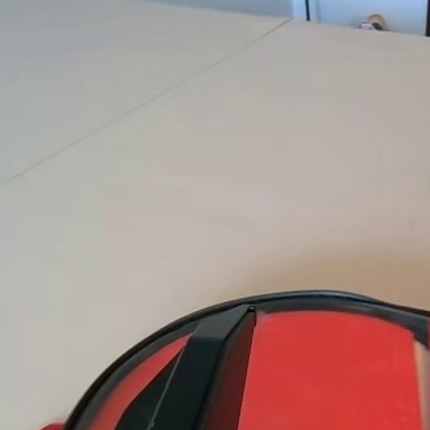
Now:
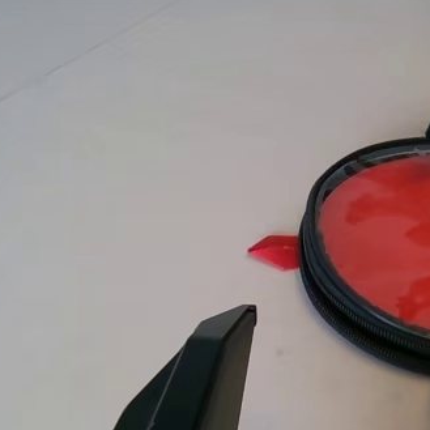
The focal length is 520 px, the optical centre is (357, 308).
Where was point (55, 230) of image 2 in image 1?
out of view
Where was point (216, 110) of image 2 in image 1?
[53, 247]
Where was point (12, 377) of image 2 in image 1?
out of view
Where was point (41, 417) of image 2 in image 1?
out of view
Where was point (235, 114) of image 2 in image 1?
[73, 253]
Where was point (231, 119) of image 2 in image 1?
[65, 261]
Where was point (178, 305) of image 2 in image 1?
out of view
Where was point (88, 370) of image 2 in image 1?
out of view
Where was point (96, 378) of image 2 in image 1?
out of view
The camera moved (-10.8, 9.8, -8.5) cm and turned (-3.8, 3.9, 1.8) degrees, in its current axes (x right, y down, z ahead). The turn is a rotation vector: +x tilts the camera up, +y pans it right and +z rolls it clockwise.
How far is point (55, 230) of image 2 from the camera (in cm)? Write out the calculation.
In image 1: out of view, so can't triangulate
Estimated depth ≈ 30.0 cm
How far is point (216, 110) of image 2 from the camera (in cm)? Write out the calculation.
In image 1: (53, 247)
Lens distortion: small
With the camera's turn undone = (53, 247) rotated by (3.8, -3.9, -1.8) degrees = (-2, 219)
Disparity in x = -2 − 216 = -218 px
Pixels from centre = -2 − 357 = -359 px
Depth = (focal length × move right − pixels from centre × move ahead) ÷ disparity = (520 × (-10.8) − (-359) × (-8.5)) ÷ (-218) = (-5616 − 3051.5) ÷ (-218) = -8667.5 ÷ (-218) = 39.8 cm
